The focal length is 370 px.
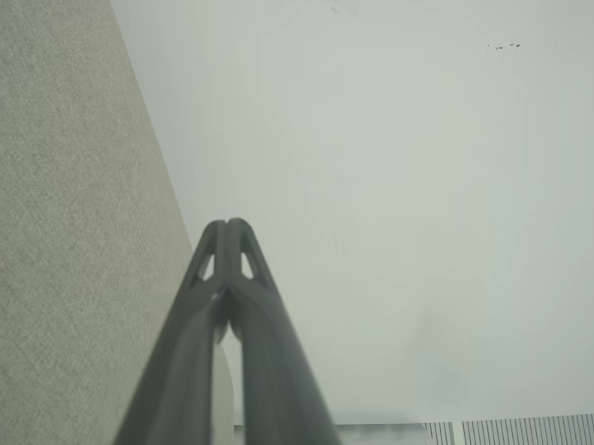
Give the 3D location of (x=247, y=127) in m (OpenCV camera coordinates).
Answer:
(-0.086, -0.166, 0.624)

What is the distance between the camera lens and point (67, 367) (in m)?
0.206

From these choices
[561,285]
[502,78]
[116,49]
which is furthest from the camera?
[561,285]

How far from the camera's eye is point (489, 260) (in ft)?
2.840

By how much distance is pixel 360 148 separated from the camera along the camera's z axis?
0.670 metres

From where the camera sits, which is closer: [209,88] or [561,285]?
[209,88]

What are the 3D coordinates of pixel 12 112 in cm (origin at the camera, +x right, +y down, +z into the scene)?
(-15.2, -5.9, 17.4)

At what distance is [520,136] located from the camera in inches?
26.96

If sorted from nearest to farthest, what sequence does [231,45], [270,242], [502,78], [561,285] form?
[231,45], [502,78], [270,242], [561,285]

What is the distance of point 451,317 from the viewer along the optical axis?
0.970 m

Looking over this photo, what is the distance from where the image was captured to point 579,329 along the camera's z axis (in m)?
0.999

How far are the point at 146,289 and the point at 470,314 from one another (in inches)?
33.78

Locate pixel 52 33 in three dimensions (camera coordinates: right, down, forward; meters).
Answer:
(-0.161, -0.126, 0.215)

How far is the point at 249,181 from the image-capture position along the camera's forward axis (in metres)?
0.690

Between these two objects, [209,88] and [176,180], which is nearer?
[209,88]

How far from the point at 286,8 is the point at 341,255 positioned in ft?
1.639

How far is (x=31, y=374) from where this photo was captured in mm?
177

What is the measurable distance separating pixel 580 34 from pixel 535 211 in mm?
336

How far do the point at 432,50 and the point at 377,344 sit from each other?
732 millimetres

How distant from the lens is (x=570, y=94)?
2.119ft

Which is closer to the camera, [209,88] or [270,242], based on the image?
[209,88]

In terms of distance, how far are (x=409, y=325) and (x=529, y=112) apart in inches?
22.05

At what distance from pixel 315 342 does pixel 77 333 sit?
0.845 metres
